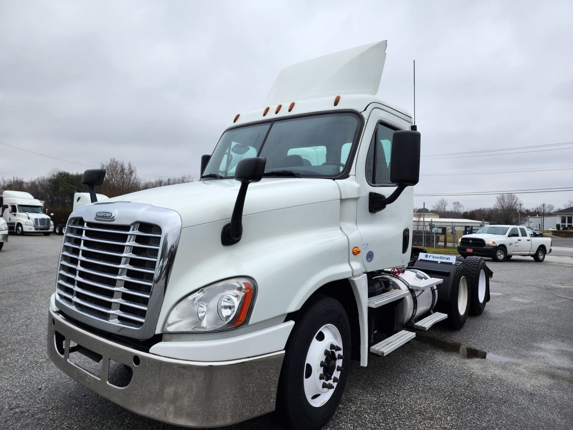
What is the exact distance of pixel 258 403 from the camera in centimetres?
233

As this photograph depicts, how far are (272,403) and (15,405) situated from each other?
222 cm

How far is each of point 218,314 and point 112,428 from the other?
1407mm

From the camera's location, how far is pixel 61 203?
55.6 metres

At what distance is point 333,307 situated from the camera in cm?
288

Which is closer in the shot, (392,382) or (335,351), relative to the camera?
(335,351)

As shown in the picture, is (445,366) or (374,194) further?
(445,366)

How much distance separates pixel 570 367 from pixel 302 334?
3.71 m

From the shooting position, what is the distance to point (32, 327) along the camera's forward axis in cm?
531

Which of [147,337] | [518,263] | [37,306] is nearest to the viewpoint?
[147,337]

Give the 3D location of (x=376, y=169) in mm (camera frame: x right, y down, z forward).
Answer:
(829, -422, 3637)

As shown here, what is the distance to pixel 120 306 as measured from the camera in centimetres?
237

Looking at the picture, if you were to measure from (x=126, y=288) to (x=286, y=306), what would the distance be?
38.3 inches

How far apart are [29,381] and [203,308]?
2.52 meters

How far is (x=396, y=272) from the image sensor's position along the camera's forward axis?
15.7 feet

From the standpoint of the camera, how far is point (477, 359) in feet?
14.9

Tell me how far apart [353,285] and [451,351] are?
8.09ft

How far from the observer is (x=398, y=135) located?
309 centimetres

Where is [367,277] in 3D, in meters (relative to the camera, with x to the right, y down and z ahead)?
(0.82, 0.63, 3.95)

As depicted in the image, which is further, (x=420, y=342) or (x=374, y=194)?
(x=420, y=342)

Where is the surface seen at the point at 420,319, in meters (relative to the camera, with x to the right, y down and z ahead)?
(1.76, 1.37, 5.17)

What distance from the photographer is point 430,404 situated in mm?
3355

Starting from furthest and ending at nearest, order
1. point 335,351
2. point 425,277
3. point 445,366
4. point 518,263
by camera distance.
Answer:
point 518,263
point 425,277
point 445,366
point 335,351
